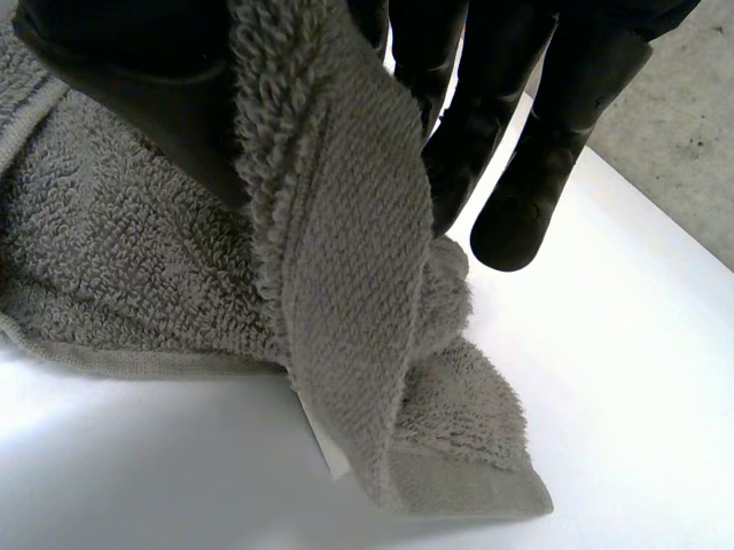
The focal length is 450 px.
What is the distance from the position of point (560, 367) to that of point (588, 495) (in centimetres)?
6.9

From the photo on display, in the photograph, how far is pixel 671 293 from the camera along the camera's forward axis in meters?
0.384

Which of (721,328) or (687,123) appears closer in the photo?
(721,328)

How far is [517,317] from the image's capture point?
26.0cm

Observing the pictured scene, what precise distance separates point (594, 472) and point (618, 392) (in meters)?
0.066

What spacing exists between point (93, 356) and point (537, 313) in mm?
230

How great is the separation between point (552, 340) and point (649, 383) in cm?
7.4

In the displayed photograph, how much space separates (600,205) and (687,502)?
0.994 feet

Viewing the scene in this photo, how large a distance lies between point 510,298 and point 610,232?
0.207 m

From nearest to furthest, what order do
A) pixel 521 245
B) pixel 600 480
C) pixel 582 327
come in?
pixel 521 245 < pixel 600 480 < pixel 582 327

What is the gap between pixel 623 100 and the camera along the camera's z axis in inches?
21.61

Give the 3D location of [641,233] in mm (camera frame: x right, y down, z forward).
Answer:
(282, -39, 453)

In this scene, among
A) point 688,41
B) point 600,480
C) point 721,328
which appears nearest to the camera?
point 600,480

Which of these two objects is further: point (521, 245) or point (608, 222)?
point (608, 222)

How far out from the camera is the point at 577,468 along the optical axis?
0.669 feet

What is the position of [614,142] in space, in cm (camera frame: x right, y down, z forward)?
(31.8, -16.3, 56.8)

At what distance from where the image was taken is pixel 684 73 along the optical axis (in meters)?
0.504

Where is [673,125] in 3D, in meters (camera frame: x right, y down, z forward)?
(0.363, -0.170, 0.522)

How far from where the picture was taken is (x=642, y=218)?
483 mm

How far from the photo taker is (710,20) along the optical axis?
18.86 inches

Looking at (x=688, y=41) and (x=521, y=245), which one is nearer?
(x=521, y=245)

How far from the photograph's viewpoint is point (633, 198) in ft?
1.692

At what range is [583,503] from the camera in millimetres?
192
